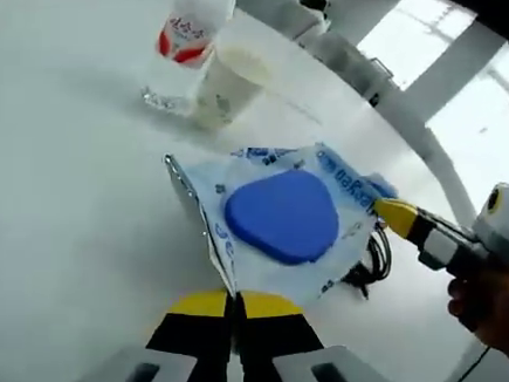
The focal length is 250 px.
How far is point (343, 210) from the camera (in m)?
0.216
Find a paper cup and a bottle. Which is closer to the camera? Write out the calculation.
Paper cup: at (236, 75), depth ≈ 22.6 cm
Bottle: at (205, 5), depth ≈ 18.0 cm
Compare the depths: 18.0 < 22.6
Closer to the camera: bottle
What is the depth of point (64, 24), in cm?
25.4
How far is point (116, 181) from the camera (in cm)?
18.4
